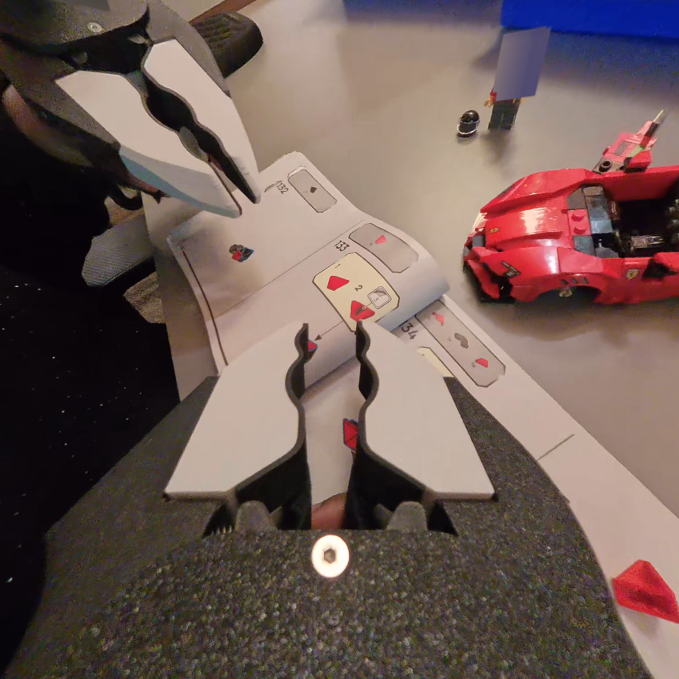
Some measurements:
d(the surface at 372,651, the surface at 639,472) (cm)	14.4
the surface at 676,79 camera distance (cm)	20.0
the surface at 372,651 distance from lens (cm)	4.0
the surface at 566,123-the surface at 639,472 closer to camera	surface at 639,472
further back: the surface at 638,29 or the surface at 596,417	surface at 638,29
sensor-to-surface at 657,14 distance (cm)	19.8
